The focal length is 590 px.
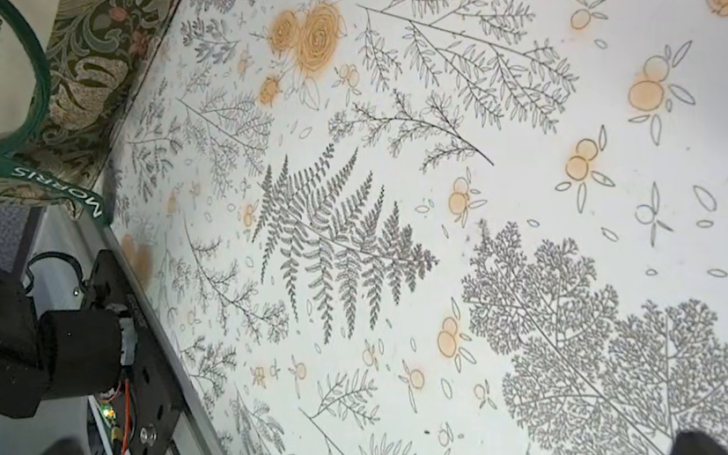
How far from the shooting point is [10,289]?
45.9 cm

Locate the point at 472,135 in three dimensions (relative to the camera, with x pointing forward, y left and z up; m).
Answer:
(0.278, -0.052, 0.042)

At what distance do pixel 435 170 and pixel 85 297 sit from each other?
0.413 metres

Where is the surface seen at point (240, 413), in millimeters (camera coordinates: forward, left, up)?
(397, 77, -106)

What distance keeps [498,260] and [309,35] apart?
19.5cm

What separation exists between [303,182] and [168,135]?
197 millimetres

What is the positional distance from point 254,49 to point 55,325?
250 mm

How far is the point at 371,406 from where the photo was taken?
0.314 meters

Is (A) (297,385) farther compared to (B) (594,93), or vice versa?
(A) (297,385)

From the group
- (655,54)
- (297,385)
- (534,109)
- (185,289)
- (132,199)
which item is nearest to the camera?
(655,54)

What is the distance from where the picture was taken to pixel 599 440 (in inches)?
9.02

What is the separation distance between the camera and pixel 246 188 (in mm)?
414

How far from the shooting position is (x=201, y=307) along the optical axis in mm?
445

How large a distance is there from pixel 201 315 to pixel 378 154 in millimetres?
199

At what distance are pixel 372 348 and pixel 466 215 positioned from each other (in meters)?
0.085

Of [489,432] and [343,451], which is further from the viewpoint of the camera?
[343,451]

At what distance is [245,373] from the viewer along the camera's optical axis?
1.308 ft

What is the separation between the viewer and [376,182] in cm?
32.3

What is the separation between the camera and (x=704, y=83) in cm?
20.4

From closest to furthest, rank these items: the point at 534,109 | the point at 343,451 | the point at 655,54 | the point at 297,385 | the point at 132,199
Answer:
the point at 655,54 < the point at 534,109 < the point at 343,451 < the point at 297,385 < the point at 132,199

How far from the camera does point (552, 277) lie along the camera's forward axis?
0.801ft

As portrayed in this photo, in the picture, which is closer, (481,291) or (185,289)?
(481,291)

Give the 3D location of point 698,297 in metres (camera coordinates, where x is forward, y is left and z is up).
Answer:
(0.205, -0.113, -0.021)
